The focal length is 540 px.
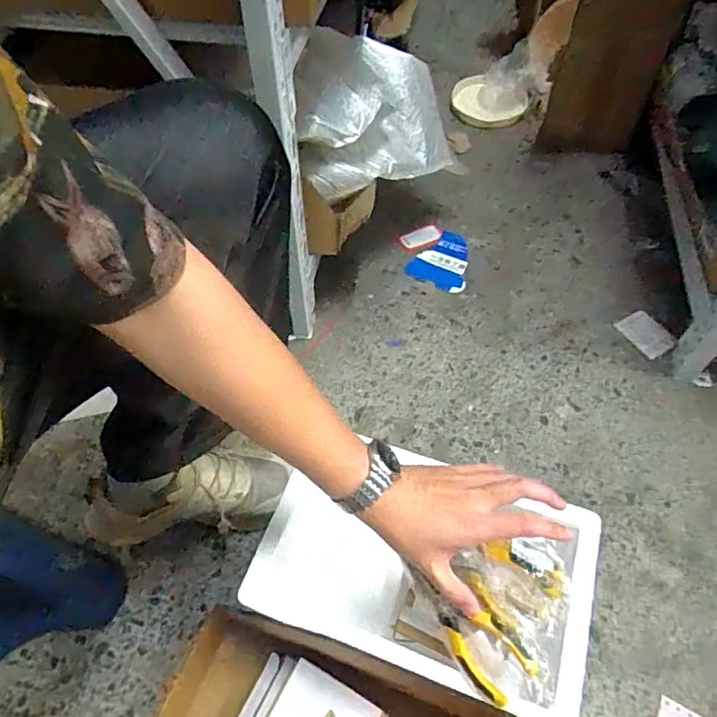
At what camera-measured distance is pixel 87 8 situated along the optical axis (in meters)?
0.541

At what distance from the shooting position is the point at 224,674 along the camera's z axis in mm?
634

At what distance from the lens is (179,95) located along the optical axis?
0.415m

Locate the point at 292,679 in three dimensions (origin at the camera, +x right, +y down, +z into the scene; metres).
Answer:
(-0.067, 0.326, 0.558)

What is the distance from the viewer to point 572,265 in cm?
101.9

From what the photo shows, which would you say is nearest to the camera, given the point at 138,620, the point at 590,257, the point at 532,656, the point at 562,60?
the point at 532,656

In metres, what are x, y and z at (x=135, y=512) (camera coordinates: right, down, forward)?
(-0.265, 0.182, 0.644)

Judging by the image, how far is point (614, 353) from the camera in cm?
90.6

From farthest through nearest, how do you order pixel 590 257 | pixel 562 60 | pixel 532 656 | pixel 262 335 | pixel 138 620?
pixel 562 60, pixel 590 257, pixel 138 620, pixel 532 656, pixel 262 335

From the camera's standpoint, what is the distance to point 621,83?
1.177 metres

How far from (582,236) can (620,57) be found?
0.419 m

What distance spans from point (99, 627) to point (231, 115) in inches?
24.28

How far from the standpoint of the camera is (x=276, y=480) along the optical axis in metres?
0.748

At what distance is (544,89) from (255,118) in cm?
98.3

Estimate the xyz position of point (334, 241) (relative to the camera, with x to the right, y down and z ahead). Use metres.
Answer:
(-0.036, -0.178, 0.820)

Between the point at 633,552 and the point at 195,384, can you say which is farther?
the point at 633,552

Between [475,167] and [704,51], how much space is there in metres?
0.448

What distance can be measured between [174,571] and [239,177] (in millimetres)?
531

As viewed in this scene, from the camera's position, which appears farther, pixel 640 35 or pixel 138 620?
pixel 640 35

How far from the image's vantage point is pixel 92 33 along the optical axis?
0.572 metres

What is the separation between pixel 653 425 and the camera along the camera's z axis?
2.723 feet

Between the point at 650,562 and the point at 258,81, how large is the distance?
76.9 centimetres

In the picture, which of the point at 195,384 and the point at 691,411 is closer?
the point at 195,384
